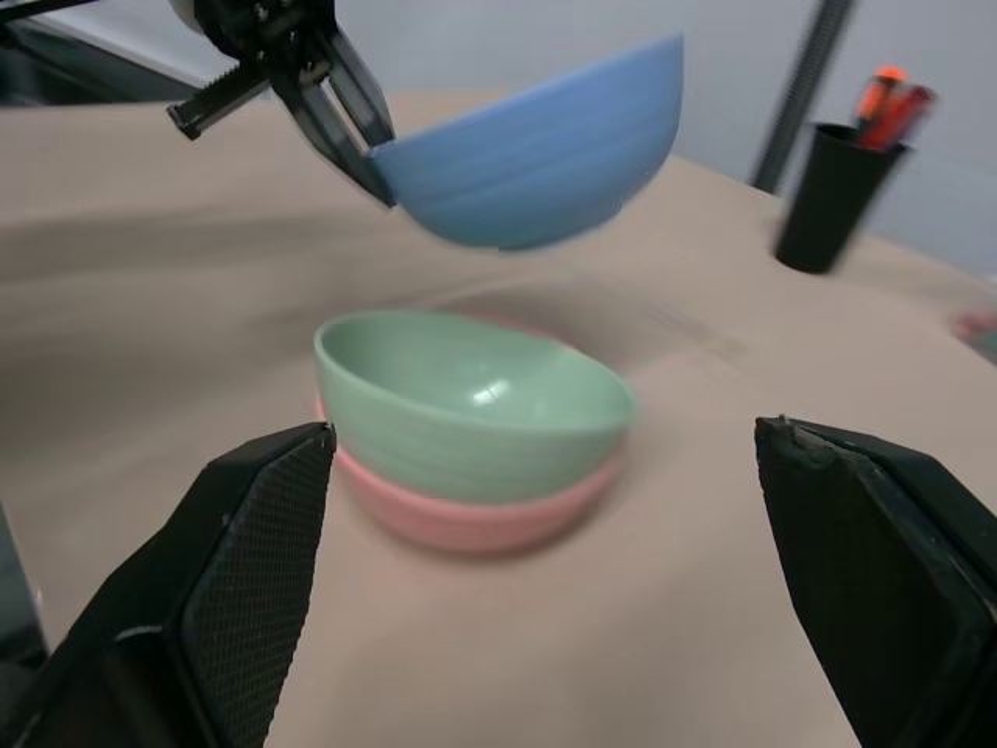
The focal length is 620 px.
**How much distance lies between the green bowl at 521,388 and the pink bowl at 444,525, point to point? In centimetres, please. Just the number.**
10.6

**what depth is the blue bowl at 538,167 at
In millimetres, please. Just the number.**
247

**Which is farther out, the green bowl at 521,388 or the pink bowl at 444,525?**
green bowl

